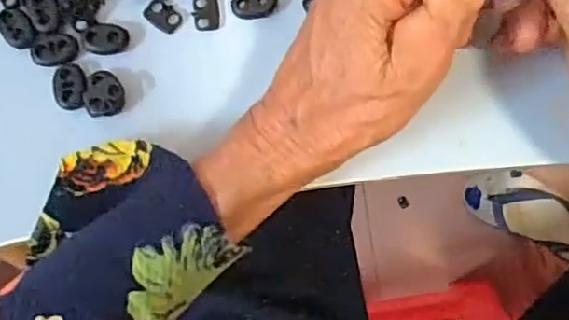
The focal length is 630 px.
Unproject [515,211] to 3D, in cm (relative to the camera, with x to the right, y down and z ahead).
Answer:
(34.2, 7.5, 91.2)

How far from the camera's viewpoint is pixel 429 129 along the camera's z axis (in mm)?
291

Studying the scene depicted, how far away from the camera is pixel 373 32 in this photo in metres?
0.226

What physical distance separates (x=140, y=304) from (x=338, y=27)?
0.135m

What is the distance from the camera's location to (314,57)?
236 millimetres

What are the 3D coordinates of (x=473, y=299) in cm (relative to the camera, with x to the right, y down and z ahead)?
(26.3, 19.2, 86.3)

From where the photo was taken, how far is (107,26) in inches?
12.30

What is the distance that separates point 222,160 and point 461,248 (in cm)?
75.6

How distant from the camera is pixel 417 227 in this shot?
973 millimetres

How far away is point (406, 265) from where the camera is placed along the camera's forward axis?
0.968 meters

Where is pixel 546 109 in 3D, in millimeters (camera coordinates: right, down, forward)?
(121, -23, 281)

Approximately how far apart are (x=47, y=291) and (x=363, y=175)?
139mm

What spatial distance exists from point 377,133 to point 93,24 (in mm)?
156

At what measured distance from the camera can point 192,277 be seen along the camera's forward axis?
0.270 metres

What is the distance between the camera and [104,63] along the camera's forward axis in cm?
31.4

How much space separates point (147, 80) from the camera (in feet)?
1.024
